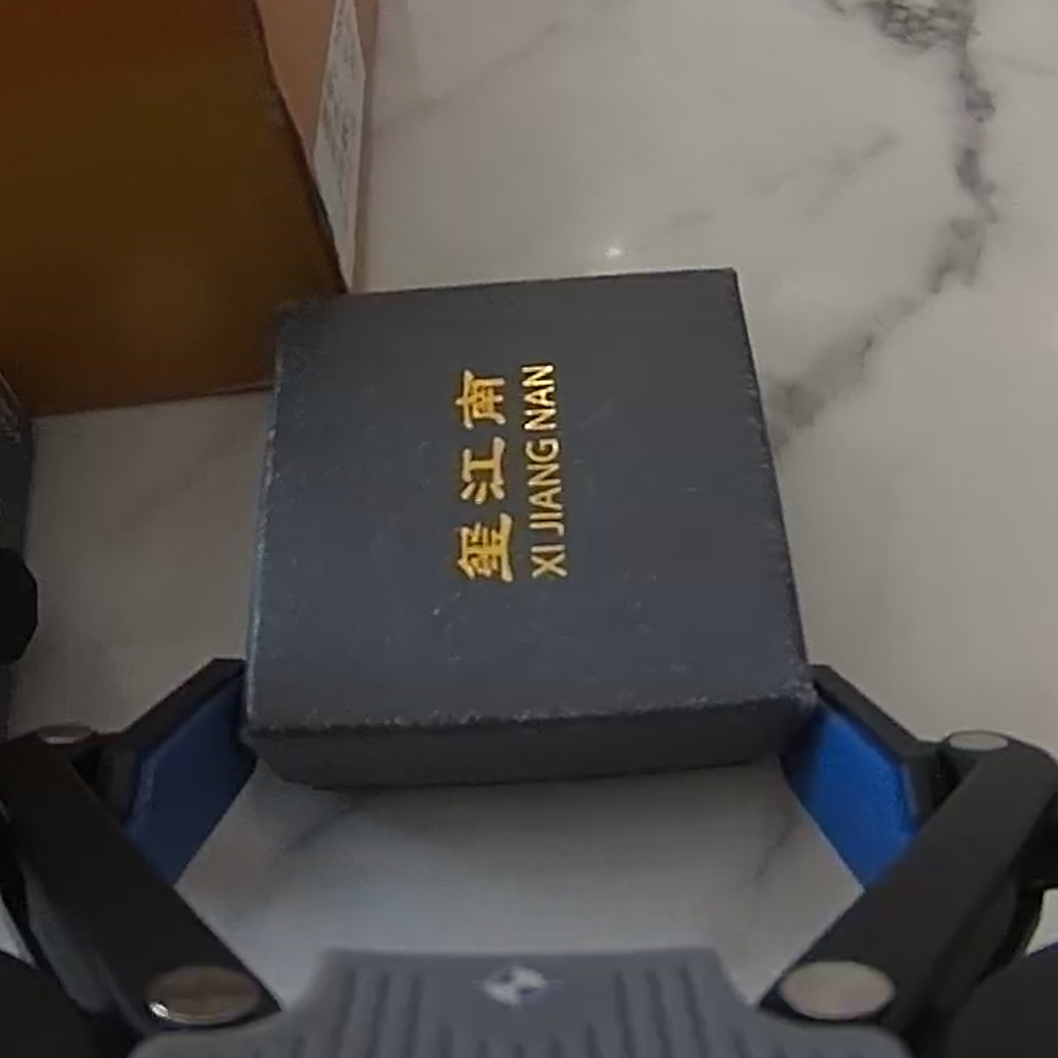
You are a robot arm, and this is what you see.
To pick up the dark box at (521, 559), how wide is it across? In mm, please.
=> In reality, the dark box at (521, 559) is 61 mm wide.
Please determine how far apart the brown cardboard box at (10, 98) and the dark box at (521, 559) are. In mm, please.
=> The brown cardboard box at (10, 98) and the dark box at (521, 559) sit about 94 mm from each other.
